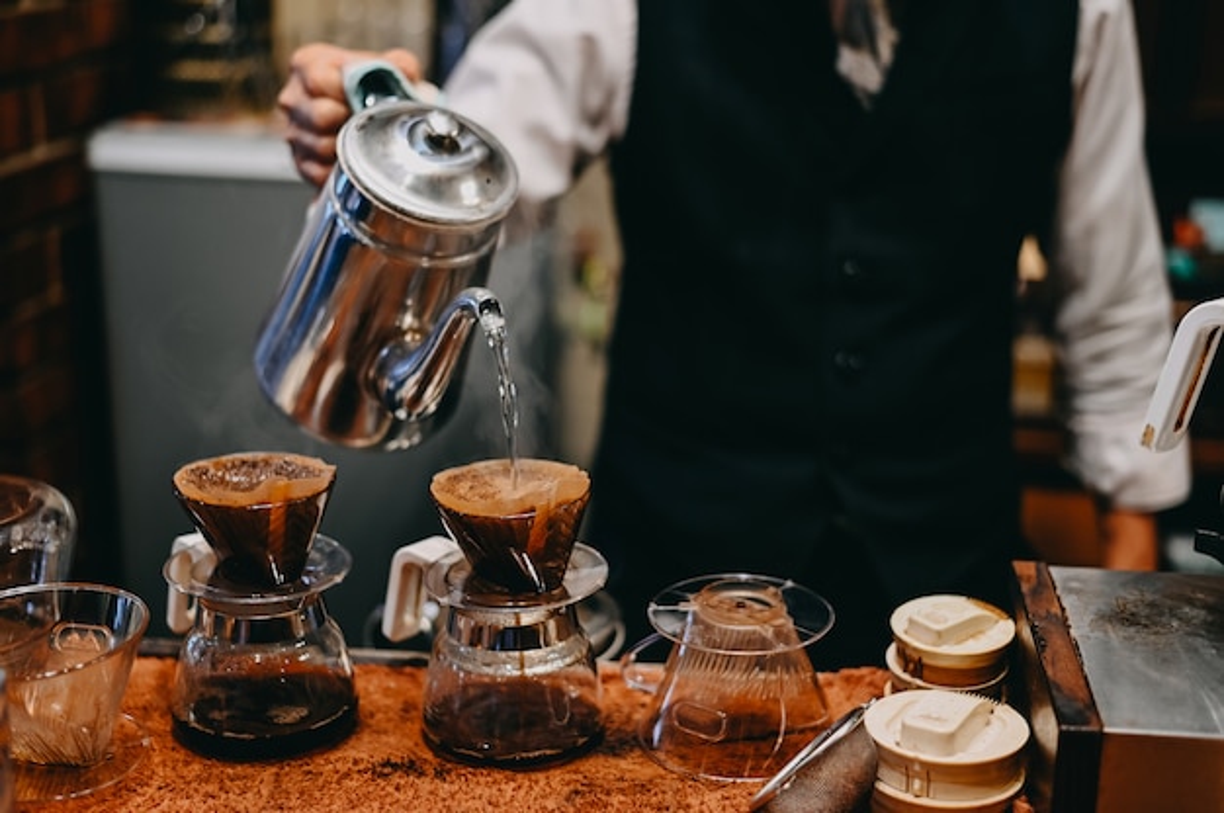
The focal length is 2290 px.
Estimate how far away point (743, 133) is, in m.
1.878
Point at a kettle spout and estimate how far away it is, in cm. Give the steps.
Pixel: (435, 356)
Opposite edges: (386, 407), (495, 296)
Size in the image = √((495 - 386)² + (407 - 296)²) = 156 px
True size ≈ 10.3 cm
Distance = focal length × true size / size in the image = 2290 × 10.3 / 156 = 151.2 cm
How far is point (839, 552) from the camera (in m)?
1.929
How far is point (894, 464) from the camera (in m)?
1.926
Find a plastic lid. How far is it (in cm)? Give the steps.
Pixel: (947, 743)
Opposite edges: (867, 729), (1021, 753)
Size in the image = √((1021 - 867)² + (753 - 729)²) = 156 px
True size ≈ 9.2 cm
Distance = focal length × true size / size in the image = 2290 × 9.2 / 156 = 135.1 cm
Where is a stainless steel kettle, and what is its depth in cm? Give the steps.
Pixel: (388, 268)
Opposite edges: (341, 444), (431, 104)
Size in the image = √((431 - 341)² + (444 - 104)²) = 352 px
True size ≈ 23.5 cm
Distance = focal length × true size / size in the image = 2290 × 23.5 / 352 = 152.9 cm
